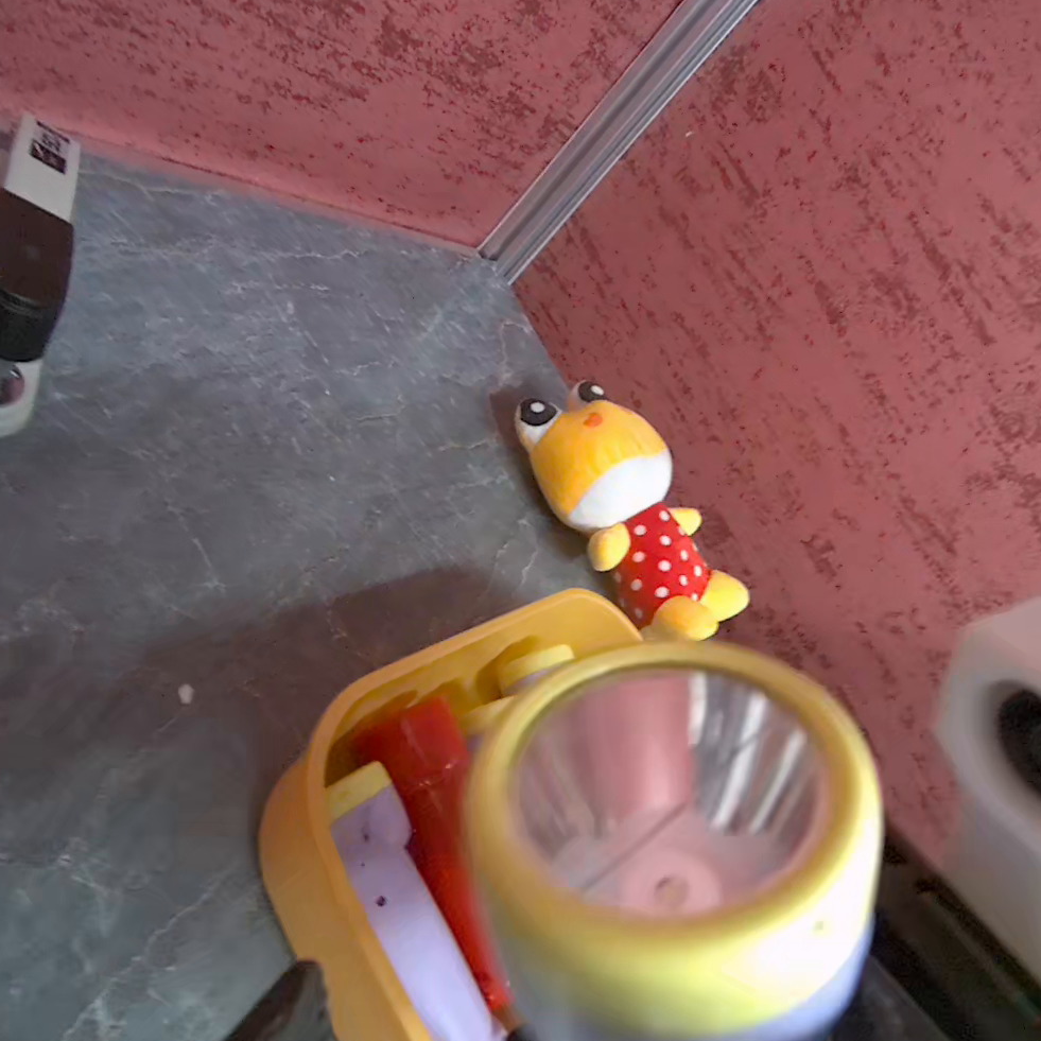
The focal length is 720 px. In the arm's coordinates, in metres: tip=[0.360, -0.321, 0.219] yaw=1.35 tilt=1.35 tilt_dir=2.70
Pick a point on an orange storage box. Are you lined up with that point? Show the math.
Orange storage box: pixel (377, 1025)
Spot straight below the gripper: (578, 989)
Error right in the picture ≈ 0.061 m, ignoring height (the point only appears left of the landing spot because of the viewpoint)
Error up in the picture ≈ 0.039 m, ignoring height (the point only appears below the landing spot because of the viewpoint)
Picture right, in the arm's axes = (cos(yaw), sin(yaw)) = (cos(1.35), sin(1.35)) = (0.219, 0.976)
Picture up, in the arm's axes = (-sin(yaw), cos(yaw)) = (-0.976, 0.219)
Move = error right * picture right + error up * picture up = 0.061 * (0.219, 0.976) + 0.039 * (-0.976, 0.219) = (-0.025, 0.068) m
New position = tip + move = (0.360, -0.321) + (-0.025, 0.068) = (0.335, -0.253) m
Length of the move = sqrt((-0.025)^2 + 0.068^2) = 0.072 m
Lined up (within 0.02 m)? 0.072 >= 0.02, so no
